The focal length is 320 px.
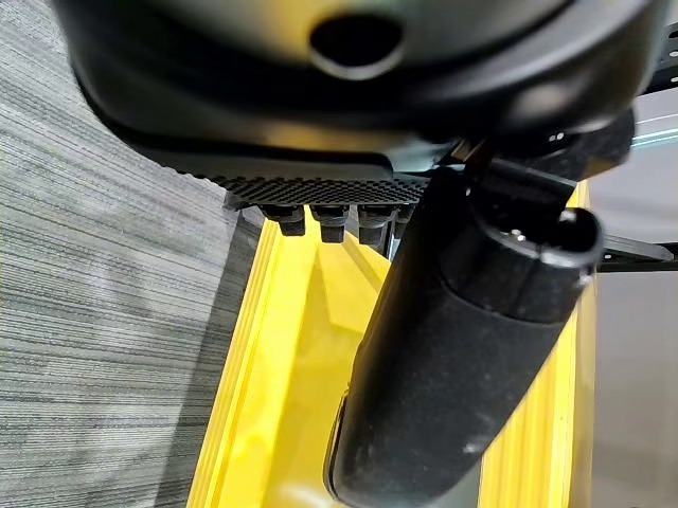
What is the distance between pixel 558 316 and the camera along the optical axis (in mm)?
62

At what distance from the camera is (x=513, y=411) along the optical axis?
0.245ft

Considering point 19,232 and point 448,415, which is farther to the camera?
point 19,232

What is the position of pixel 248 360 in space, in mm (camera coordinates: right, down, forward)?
(-160, 139, 485)

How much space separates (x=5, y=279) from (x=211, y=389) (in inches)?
14.23

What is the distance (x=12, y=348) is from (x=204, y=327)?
26.3 cm

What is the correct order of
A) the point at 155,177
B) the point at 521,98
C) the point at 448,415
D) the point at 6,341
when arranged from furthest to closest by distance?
the point at 155,177, the point at 6,341, the point at 448,415, the point at 521,98

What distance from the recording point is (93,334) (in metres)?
0.492

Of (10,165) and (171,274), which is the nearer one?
(10,165)

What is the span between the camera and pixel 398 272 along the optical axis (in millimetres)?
72

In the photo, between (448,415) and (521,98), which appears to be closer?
(521,98)

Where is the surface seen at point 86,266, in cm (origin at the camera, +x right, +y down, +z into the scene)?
(-40.5, -0.4, 48.3)

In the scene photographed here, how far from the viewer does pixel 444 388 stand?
0.232 feet

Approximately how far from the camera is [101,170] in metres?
0.496

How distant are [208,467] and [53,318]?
30.8 cm

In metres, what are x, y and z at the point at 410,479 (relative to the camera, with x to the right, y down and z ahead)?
(0.015, 0.055, 0.084)

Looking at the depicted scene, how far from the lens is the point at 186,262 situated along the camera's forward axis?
0.595 m

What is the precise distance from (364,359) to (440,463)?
3.2 centimetres

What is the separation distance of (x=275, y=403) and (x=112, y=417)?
0.847ft

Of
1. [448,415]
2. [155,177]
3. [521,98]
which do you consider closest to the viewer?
[521,98]

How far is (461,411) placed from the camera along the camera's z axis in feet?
0.239

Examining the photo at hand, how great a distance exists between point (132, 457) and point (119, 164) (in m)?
0.483

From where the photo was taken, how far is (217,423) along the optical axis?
46.9cm
